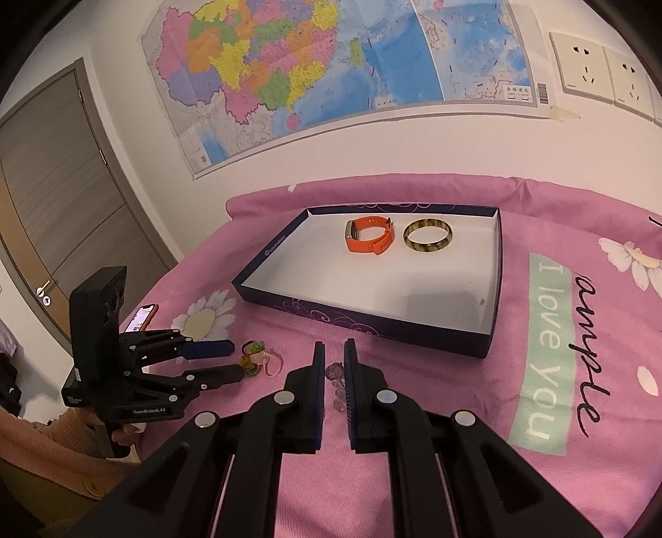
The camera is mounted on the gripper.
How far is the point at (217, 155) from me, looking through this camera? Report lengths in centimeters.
57.8 cm
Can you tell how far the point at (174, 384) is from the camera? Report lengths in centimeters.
15.7 cm
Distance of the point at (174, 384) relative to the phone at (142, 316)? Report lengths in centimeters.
34.5 cm
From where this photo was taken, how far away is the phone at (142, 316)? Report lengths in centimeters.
39.4 cm
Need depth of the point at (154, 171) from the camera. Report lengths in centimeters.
86.1 cm
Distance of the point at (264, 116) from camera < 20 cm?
no
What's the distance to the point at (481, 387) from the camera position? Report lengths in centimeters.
15.0 cm
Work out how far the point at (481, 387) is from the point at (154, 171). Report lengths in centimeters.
131.3 cm
